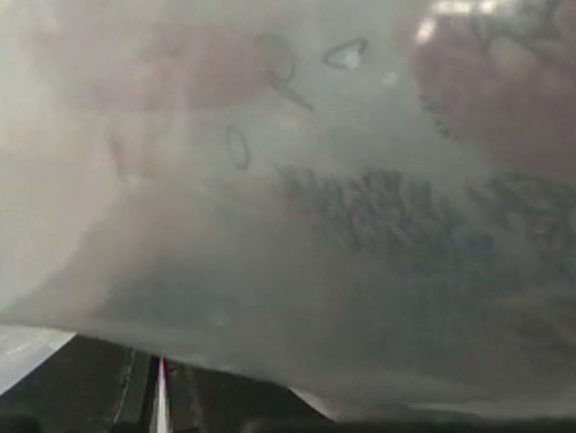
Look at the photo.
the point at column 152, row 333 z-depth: 4.2 inches
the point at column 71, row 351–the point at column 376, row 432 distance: 2.7 inches
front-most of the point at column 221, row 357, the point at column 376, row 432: the point at column 376, row 432
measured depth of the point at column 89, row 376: 3.4 inches
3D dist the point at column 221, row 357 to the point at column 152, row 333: 0.5 inches
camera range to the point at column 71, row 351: 3.8 inches
